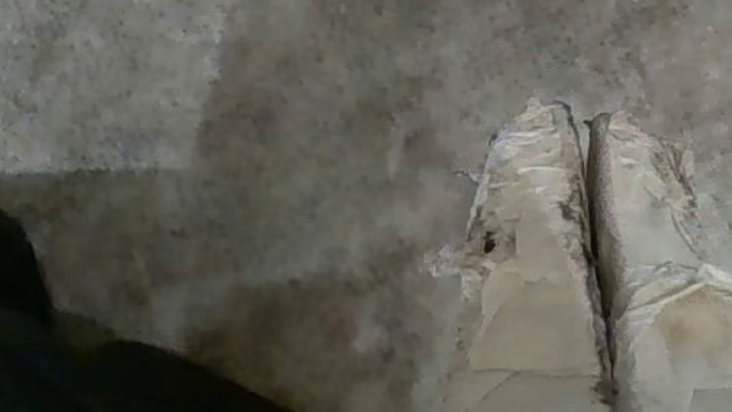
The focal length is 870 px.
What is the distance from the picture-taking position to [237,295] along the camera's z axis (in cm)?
55.0

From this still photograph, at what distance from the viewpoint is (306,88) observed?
19.77 inches

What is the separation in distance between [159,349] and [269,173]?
138 mm

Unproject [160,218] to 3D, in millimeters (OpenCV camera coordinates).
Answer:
(-119, 7, 543)

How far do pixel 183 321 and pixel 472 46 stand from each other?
9.74 inches

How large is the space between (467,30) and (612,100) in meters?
0.090

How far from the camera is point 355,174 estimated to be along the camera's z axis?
20.16 inches

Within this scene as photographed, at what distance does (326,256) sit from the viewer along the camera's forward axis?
1.743 feet

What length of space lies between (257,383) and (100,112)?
0.189 metres

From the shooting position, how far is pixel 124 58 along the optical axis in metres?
0.516

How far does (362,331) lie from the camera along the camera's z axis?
21.37 inches

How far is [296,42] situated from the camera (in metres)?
0.495

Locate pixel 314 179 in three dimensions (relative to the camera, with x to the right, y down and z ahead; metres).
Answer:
(-0.028, -0.016, 0.518)

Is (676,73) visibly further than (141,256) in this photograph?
No

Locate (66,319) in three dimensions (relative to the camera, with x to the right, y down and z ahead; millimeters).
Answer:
(-182, 70, 576)

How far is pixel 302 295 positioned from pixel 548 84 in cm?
19.7

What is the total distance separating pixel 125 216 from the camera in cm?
54.7

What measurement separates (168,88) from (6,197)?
125 millimetres

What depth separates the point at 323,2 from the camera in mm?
485
